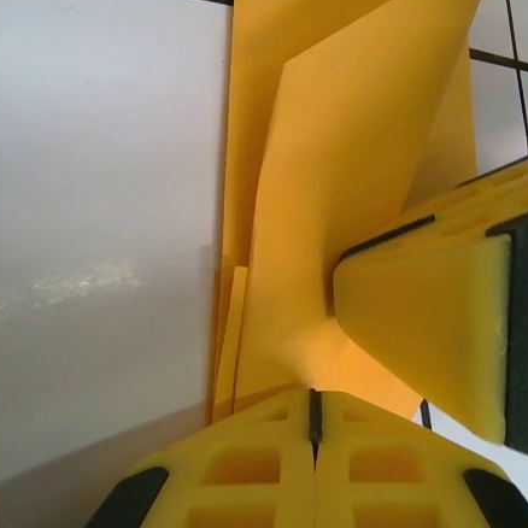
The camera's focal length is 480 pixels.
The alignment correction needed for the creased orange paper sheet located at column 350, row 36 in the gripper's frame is 7mm to the right and 66mm up.
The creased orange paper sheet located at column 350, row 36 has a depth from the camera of 102mm.
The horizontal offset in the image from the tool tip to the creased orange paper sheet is 7mm to the right.
